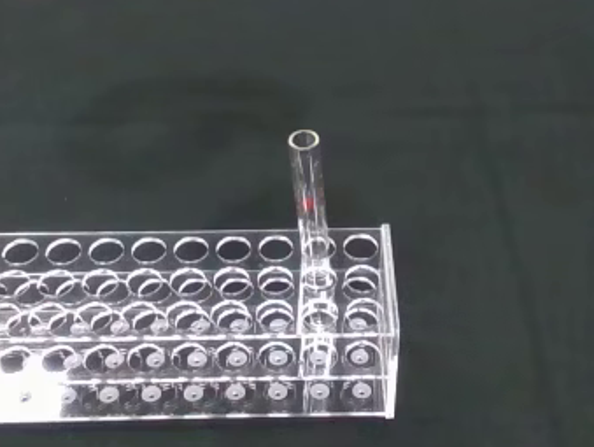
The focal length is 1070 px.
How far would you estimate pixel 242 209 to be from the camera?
0.729 m

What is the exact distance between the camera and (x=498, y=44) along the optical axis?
0.871 metres

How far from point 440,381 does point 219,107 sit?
295 millimetres

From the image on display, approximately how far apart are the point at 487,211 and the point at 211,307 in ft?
0.678

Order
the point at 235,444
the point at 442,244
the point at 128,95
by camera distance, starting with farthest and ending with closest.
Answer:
the point at 128,95, the point at 442,244, the point at 235,444

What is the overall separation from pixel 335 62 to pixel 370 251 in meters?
0.251

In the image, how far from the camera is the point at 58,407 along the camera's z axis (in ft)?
1.986

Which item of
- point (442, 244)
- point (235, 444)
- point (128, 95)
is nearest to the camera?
point (235, 444)

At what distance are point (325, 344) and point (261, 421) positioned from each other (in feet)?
0.210

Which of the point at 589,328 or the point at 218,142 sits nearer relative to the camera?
the point at 589,328

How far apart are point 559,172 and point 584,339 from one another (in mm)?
152

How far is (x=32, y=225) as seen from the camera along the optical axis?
28.26 inches

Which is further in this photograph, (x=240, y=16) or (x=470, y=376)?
(x=240, y=16)

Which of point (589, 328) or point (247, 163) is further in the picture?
point (247, 163)

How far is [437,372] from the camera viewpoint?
62.9 cm

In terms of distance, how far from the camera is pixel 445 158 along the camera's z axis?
0.767 m

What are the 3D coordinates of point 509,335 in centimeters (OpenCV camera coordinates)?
(12.7, 6.7, 64.9)

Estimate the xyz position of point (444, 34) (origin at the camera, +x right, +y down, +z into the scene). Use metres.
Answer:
(0.122, -0.158, 0.881)

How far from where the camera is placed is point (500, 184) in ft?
2.451

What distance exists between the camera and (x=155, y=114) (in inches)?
31.70

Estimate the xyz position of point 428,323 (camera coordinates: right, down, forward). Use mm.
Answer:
(80, 61, 655)

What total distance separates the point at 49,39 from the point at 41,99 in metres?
0.082

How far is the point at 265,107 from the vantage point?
810 millimetres
